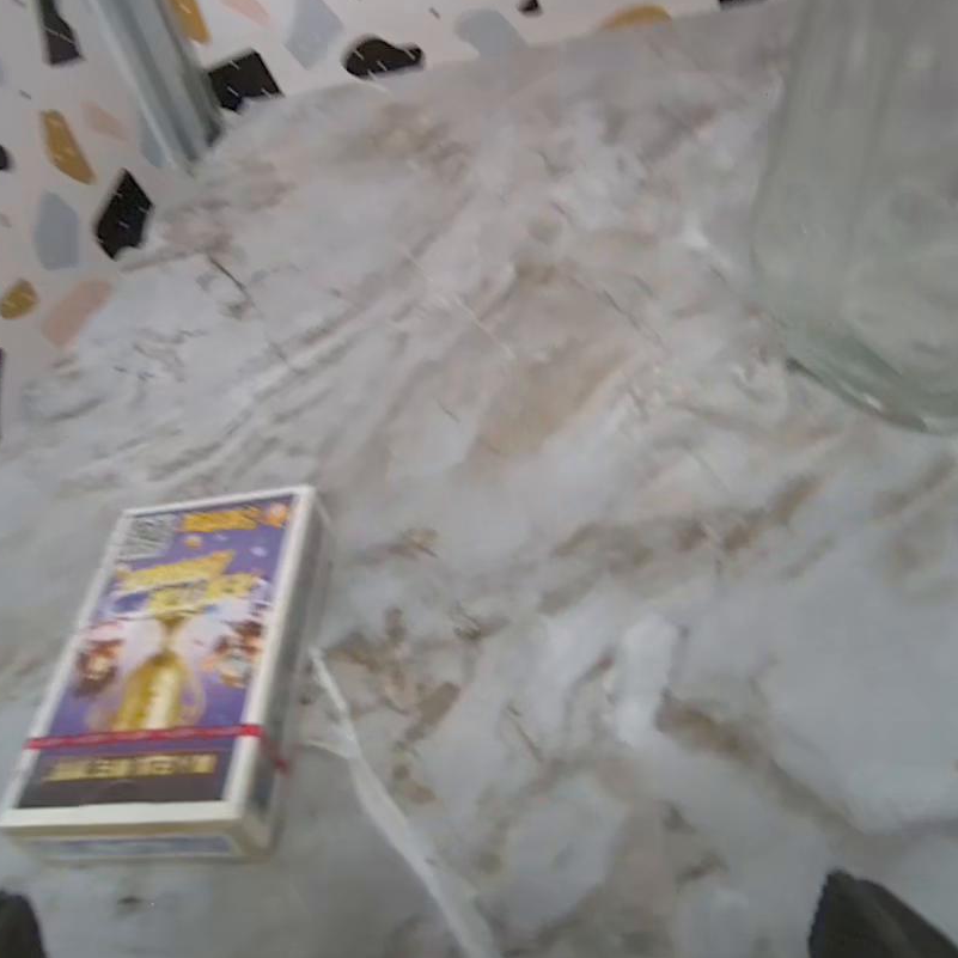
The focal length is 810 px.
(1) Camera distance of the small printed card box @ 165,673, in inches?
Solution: I'd estimate 7.7 in.
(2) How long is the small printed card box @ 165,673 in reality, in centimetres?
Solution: Around 9.1 cm, longest side.
